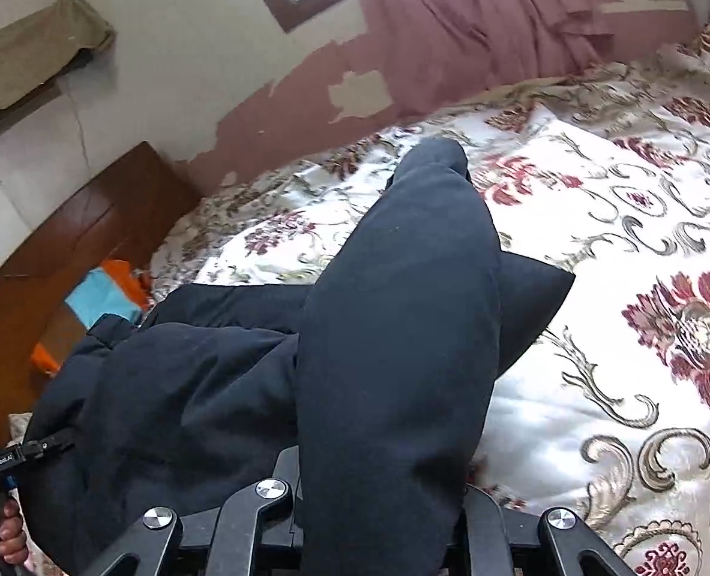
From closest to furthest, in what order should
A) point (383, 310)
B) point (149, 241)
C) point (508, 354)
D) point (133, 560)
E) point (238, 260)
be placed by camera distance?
point (133, 560) → point (383, 310) → point (508, 354) → point (238, 260) → point (149, 241)

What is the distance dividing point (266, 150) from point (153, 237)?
66.4 centimetres

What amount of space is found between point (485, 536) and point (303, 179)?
110.0 centimetres

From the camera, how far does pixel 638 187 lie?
36.0cm

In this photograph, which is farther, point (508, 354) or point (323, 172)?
point (323, 172)

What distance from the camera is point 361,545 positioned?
0.06 m

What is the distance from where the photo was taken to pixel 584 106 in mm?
642

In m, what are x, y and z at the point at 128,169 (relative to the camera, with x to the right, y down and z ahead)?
(-1.026, -0.567, 1.404)

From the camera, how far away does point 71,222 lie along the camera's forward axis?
3.813ft

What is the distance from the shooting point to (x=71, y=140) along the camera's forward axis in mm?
1246

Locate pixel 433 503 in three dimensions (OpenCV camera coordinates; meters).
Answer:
(0.016, 0.044, 0.066)

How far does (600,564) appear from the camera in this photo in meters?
0.05

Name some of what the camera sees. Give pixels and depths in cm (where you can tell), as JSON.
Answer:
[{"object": "white bedspread", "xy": [679, 400]}, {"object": "wooden headboard", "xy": [50, 292], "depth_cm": 105.2}]

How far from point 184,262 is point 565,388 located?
4.280ft

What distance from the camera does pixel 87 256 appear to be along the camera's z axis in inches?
47.20

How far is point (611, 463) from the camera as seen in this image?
17.5 cm

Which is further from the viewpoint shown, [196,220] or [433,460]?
[196,220]

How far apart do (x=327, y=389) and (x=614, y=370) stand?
247mm
